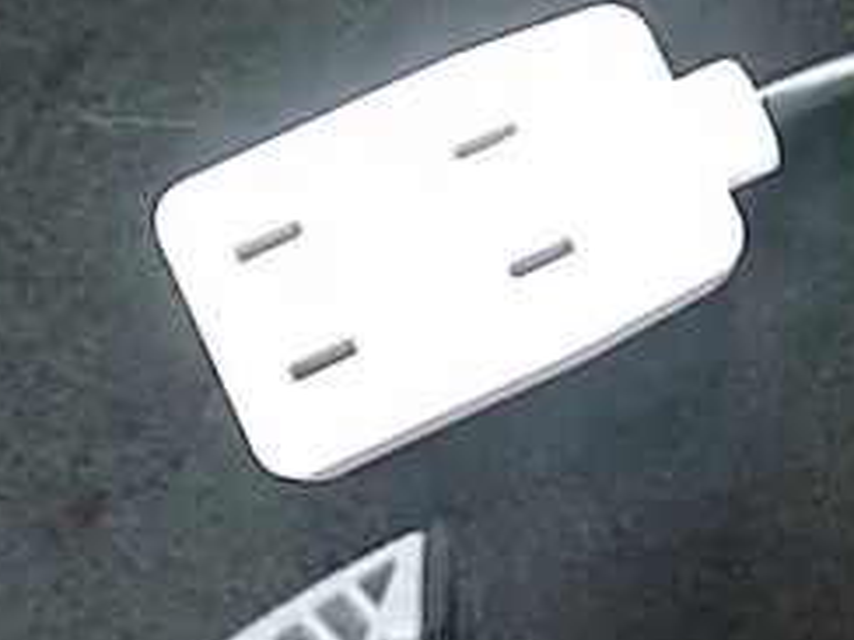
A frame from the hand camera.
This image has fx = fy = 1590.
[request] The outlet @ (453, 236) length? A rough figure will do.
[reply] It comes to about 2 in.
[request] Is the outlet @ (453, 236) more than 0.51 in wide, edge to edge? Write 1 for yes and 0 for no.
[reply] 1
